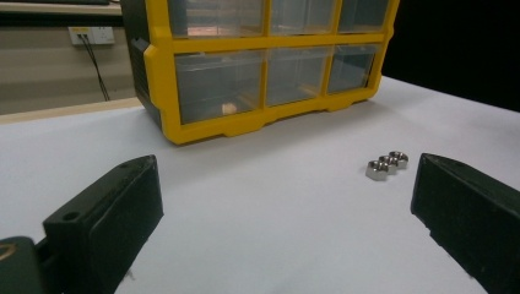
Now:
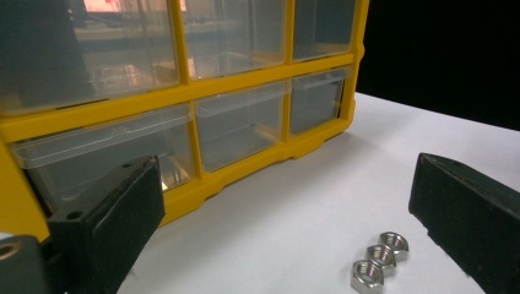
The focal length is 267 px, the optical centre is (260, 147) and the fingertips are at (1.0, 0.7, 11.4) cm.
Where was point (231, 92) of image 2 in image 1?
[292, 48]
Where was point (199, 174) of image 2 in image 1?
[262, 105]
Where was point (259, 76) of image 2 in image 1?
[312, 39]
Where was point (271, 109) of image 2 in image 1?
[316, 68]
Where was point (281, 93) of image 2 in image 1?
[326, 55]
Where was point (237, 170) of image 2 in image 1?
[287, 109]
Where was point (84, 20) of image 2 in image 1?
out of view
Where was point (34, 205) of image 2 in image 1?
[176, 93]
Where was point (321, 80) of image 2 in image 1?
[357, 51]
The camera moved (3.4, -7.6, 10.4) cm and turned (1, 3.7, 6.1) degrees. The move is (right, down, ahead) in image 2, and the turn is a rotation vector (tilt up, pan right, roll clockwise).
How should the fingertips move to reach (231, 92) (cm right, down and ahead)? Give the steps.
Match in image 1: (292, 48)
Lens distortion: small
With the camera's turn undone = (292, 48) rotated by (-1, -3.7, -6.1) degrees = (264, 52)
Disparity in y = 52 - 92 = -40 px
Pixels from centre = 52 - 147 = -95 px
Depth = (focal length * move down - pixels from centre * move ahead) / disparity = (267 * (-7.6) - (-95) * 10.4) / (-40) = (-2029.2 - (-988)) / (-40) = -1041.2 / (-40) = 26.0 cm
Right of the camera = (x - centre x) * depth / focal length = (231 - 260) * 26.0 / 267 = -2.8 cm
Down from the camera = (y - centre y) * depth / focal length = (92 - 147) * 26.0 / 267 = -5.4 cm
Offset = (right, down, depth) - fingertips = (-2.8, -5.4, 26.0) - (1.0, 0.7, 11.4) = (-3.8, -6.1, 14.6) cm
Between the fingers? no
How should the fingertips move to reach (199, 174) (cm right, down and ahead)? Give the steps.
Match in image 1: (262, 105)
Lens distortion: small
With the camera's turn undone = (262, 105) rotated by (-1, -3.7, -6.1) degrees = (241, 111)
Disparity in y = 111 - 174 = -63 px
Pixels from centre = 111 - 147 = -36 px
Depth = (focal length * move down - pixels from centre * move ahead) / disparity = (267 * (-7.6) - (-36) * 10.4) / (-63) = (-2029.2 - (-374.4)) / (-63) = -1654.8 / (-63) = 26.3 cm
Right of the camera = (x - centre x) * depth / focal length = (199 - 260) * 26.3 / 267 = -6.0 cm
Down from the camera = (y - centre y) * depth / focal length = (174 - 147) * 26.3 / 267 = 2.7 cm
Offset = (right, down, depth) - fingertips = (-6.0, 2.7, 26.3) - (1.0, 0.7, 11.4) = (-7.0, 2.0, 14.9) cm
Between the fingers? no
